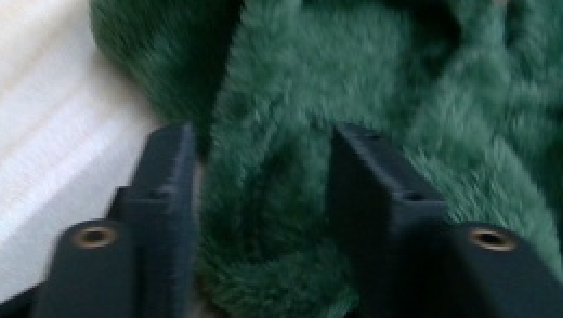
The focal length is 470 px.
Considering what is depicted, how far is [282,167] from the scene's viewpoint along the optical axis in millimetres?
107

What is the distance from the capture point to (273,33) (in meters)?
0.096

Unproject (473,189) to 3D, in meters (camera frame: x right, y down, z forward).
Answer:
(0.037, 0.006, 0.099)

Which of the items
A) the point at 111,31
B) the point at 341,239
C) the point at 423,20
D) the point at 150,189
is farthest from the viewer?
the point at 423,20

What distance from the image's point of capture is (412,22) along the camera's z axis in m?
0.150

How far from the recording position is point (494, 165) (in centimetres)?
10.3

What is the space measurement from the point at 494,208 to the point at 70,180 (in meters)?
0.096

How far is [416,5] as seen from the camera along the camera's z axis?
148mm

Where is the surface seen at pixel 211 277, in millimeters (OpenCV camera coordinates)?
(-15, 24, 97)

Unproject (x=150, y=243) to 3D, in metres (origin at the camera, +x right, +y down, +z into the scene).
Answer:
(-0.020, 0.013, 0.071)

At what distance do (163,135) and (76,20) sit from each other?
0.069 meters

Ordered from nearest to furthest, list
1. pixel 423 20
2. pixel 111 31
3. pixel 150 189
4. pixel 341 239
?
pixel 150 189, pixel 341 239, pixel 111 31, pixel 423 20

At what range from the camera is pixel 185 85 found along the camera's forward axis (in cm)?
11.2

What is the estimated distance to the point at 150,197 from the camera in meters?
0.071

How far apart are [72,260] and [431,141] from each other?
0.079 meters

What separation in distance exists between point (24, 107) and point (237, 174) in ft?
0.216

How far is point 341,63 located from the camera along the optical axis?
13.5 cm

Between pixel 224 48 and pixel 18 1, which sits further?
pixel 18 1

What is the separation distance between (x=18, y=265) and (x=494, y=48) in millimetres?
139

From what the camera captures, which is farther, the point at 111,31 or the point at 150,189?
the point at 111,31

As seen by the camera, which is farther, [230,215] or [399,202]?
[230,215]

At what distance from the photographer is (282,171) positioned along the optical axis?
4.21 inches
